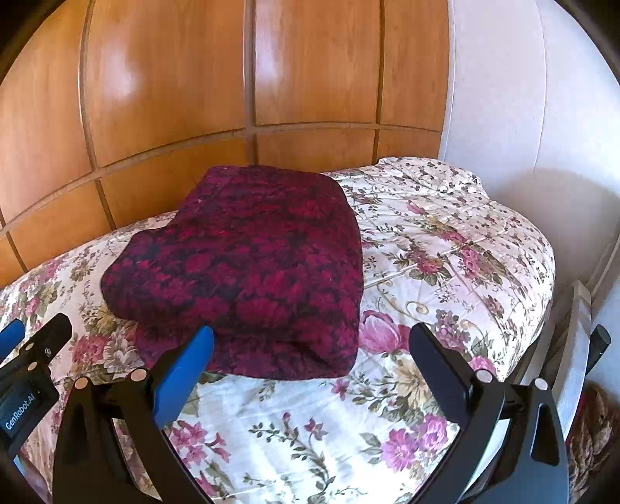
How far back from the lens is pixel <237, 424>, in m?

0.152

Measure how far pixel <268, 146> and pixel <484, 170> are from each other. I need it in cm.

78.5

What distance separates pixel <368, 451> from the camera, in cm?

13.9

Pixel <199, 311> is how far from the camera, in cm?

13.3

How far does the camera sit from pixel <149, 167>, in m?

0.416

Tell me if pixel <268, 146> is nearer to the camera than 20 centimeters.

No.

